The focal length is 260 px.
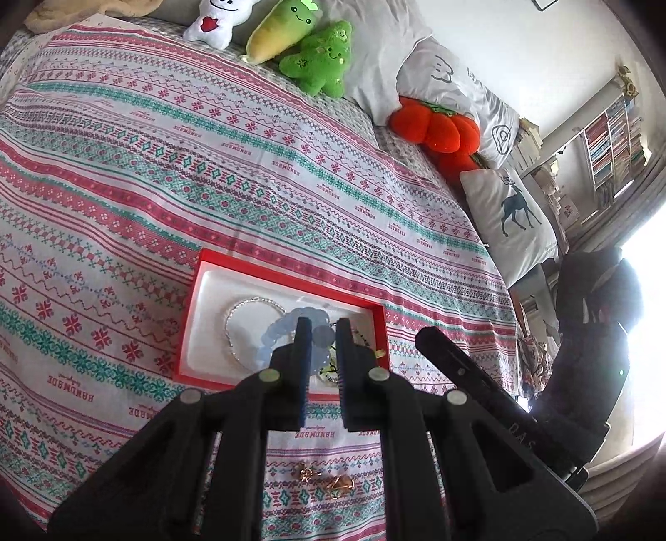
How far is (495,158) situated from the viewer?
0.82 metres

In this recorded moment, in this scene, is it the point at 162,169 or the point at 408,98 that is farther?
the point at 408,98

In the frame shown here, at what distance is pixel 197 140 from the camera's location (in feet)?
0.87

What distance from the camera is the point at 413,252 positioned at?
434mm

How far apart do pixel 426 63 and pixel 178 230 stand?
34.93 inches

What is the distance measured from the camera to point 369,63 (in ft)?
1.72

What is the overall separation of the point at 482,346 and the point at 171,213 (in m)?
0.55

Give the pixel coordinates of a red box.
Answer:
[195,316]

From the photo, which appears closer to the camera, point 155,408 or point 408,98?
point 155,408

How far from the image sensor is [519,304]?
68.6cm

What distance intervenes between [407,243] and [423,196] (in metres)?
0.12

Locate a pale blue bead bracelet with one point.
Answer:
(274, 333)

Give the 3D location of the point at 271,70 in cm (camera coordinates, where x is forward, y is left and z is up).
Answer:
(45.9, 11.6, 44.4)

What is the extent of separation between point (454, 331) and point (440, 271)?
11.8 cm

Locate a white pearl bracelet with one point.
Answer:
[241,328]

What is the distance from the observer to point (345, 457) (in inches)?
8.17

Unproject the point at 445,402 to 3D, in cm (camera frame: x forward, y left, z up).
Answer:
(6.7, -4.0, -4.5)

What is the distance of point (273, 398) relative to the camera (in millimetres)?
72

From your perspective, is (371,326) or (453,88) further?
(453,88)

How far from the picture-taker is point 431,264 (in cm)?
44.7
